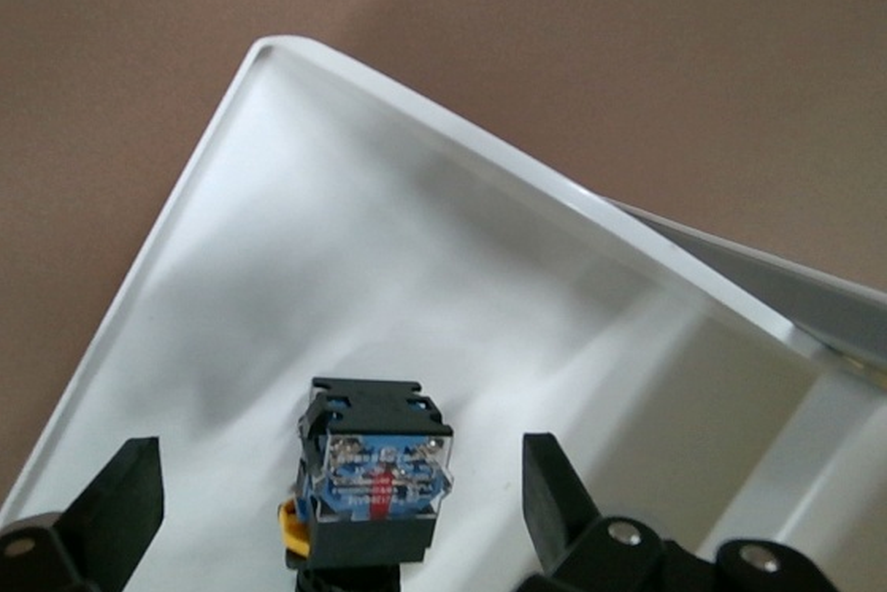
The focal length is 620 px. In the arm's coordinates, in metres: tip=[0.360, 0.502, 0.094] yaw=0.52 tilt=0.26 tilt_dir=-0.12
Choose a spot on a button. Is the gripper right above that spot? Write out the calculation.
Button: pixel (376, 475)
Going straight down, the gripper lands at: (342, 448)
Error right in the picture ~ 0.006 m
Error up in the picture ~ -0.001 m
Picture right, in the arm's axes = (cos(yaw), sin(yaw)) = (cos(0.52), sin(0.52)) = (0.868, 0.497)
Picture up, in the arm's axes = (-sin(yaw), cos(yaw)) = (-0.497, 0.868)
Move = error right * picture right + error up * picture up = 0.006 * (0.868, 0.497) + (-0.001) * (-0.497, 0.868) = (0.006, 0.002) m
New position = tip + move = (0.360, 0.502) + (0.006, 0.002) = (0.366, 0.504) m
Length of the move = sqrt(0.006**2 + 0.002**2) = 0.006 m
Lined up (within 0.02 m)? 0.006 < 0.02, so yes
